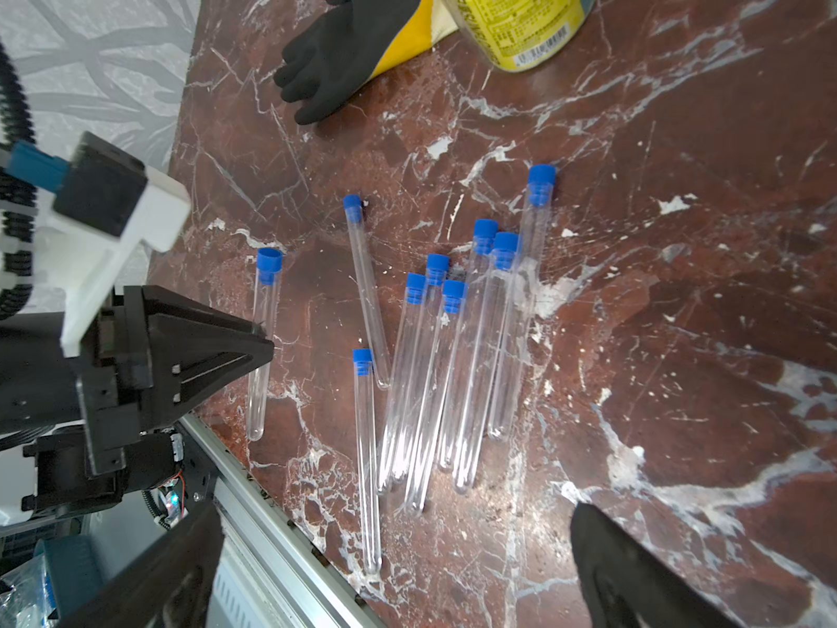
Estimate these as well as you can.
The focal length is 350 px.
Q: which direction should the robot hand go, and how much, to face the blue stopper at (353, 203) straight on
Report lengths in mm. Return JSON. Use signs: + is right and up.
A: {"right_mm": -36, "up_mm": 32}
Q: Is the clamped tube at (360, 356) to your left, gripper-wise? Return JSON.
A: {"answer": true}
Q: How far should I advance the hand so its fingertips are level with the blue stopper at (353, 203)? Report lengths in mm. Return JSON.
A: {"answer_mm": 254}
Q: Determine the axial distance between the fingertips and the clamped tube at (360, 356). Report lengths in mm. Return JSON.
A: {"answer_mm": 181}
